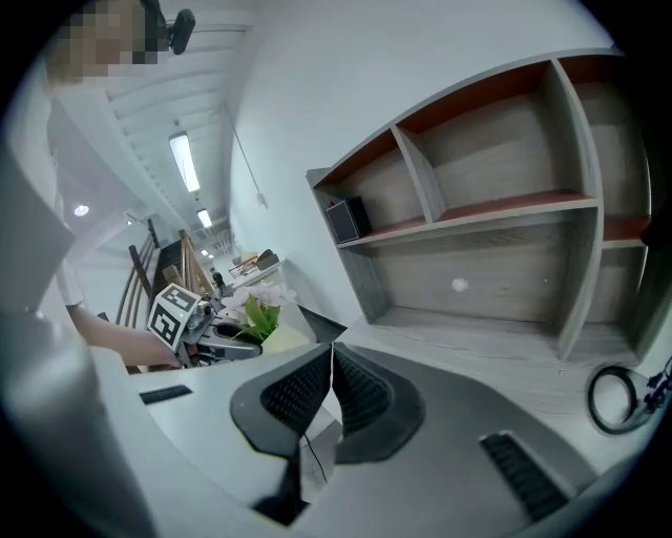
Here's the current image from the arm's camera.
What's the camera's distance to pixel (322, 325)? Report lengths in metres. 1.536 metres.
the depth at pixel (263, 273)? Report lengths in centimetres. 105.3 centimetres.
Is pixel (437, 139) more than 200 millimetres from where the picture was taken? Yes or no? Yes.
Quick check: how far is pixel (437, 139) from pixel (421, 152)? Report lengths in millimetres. 65 millimetres.
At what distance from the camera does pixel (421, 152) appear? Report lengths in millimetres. 287 millimetres.
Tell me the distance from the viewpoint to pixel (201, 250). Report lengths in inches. 140.3 inches.
